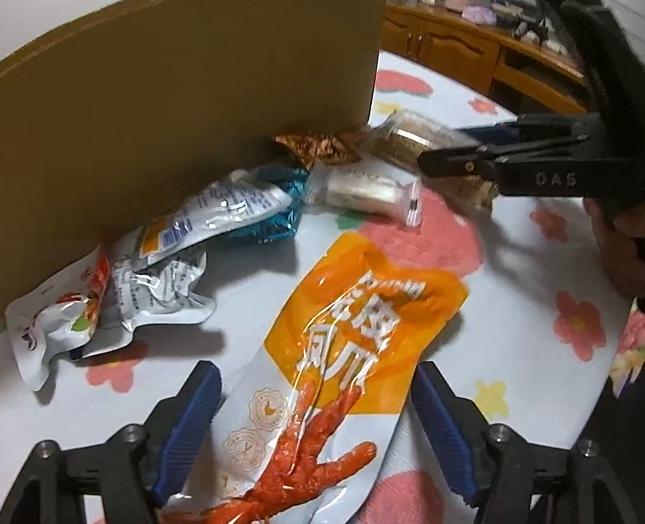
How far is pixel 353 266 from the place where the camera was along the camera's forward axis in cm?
13.5

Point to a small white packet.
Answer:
[364,190]

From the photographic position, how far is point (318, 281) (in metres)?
0.13

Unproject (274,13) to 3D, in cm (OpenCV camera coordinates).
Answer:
(-2.4, -12.8, 13.3)

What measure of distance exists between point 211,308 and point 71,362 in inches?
3.32

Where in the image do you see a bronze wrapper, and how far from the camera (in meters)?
[321, 147], 0.201 meters

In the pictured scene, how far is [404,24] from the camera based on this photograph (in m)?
1.13

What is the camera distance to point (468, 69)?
3.420 ft

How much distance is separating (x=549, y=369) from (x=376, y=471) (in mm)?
103

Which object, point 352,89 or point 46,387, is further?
point 352,89

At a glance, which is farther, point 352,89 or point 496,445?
point 352,89

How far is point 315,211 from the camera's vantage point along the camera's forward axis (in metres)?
0.19

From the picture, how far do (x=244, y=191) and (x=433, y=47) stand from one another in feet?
4.46

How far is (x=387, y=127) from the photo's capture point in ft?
0.69

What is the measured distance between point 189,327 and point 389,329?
0.09 meters

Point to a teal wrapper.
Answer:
[280, 219]

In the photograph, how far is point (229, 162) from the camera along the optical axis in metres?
0.19

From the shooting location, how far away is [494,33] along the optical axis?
0.87 m

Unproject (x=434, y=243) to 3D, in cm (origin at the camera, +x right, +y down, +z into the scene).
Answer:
(6.2, -1.1, 17.6)

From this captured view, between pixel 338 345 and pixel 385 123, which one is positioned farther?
pixel 385 123
